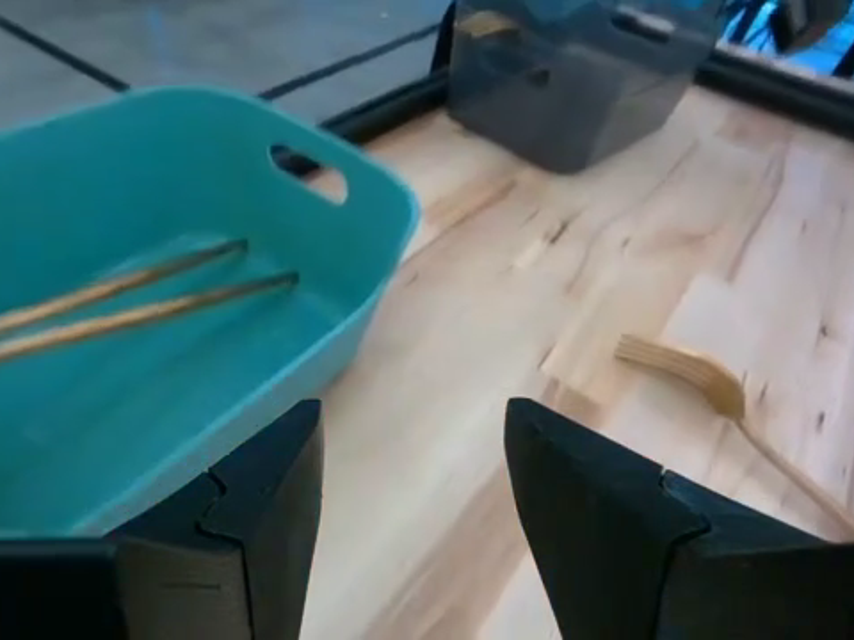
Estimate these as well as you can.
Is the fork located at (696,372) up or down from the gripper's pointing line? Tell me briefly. It's down in the gripper's frame.
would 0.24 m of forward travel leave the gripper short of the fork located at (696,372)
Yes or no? no
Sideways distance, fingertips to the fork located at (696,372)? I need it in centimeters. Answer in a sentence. The left/right displacement of the fork located at (696,372) relative to the tool tip is 14.3 cm right.
